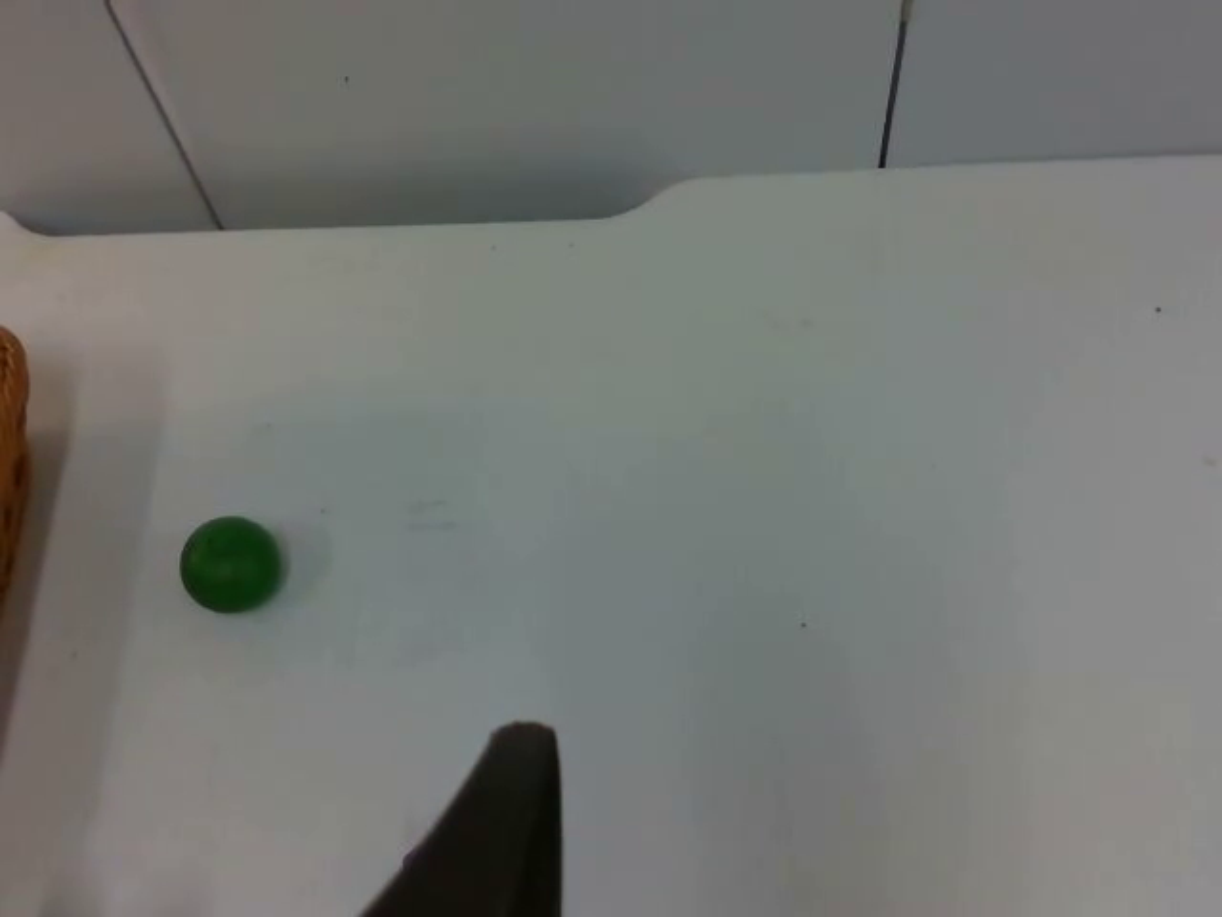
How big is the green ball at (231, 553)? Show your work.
Actual size ≈ 4.3 cm
Endpoints: (231, 516), (231, 612)
Size in the image = 612 − 516 = 96 px
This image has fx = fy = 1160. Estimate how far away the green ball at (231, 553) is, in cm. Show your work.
Distance from the camera = focal length × actual size ÷ size in the image = 1160 × 4.3 ÷ 96 = 52.0 cm
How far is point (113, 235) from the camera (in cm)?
69.4
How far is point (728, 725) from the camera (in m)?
0.499
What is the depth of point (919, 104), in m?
0.630
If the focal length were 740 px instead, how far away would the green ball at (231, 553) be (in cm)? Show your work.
Distance from the camera = focal length × actual size ÷ size in the image = 740 × 4.3 ÷ 96 = 33.1 cm
